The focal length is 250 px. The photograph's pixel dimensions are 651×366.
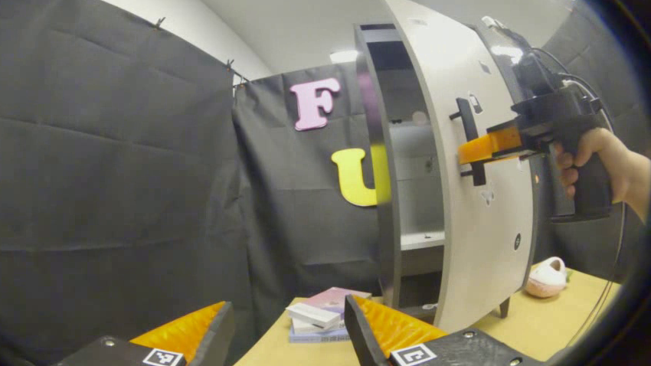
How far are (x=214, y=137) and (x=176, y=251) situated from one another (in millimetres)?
676

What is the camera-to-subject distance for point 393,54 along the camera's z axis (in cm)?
68.3

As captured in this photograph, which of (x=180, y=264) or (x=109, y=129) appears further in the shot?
(x=180, y=264)

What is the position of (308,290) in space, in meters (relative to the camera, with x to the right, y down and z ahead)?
(-0.066, 0.615, 1.121)

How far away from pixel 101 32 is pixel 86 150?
1.762ft

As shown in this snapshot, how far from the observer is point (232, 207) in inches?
45.52

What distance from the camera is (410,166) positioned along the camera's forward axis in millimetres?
801

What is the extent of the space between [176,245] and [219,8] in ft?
8.440

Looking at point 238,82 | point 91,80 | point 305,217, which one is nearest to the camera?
point 91,80

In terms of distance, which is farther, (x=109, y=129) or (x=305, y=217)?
(x=305, y=217)

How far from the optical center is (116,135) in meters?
0.570

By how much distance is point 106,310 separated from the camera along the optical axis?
40.9 centimetres

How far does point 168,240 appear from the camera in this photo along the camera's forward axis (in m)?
0.741

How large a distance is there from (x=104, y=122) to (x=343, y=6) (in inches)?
103.41

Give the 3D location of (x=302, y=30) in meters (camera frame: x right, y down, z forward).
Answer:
(-0.194, -2.082, 2.405)

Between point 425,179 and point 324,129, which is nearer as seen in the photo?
point 425,179

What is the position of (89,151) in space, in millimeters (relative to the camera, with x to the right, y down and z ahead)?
(-693, -97, 470)

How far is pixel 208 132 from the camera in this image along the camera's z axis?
1.089m

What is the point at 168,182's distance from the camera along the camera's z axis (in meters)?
0.796

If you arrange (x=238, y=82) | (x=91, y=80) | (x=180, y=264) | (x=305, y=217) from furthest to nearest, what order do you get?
(x=238, y=82) → (x=305, y=217) → (x=180, y=264) → (x=91, y=80)

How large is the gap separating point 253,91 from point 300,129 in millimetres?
461

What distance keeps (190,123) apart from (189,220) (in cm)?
50.3

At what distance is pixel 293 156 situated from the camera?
4.166 ft
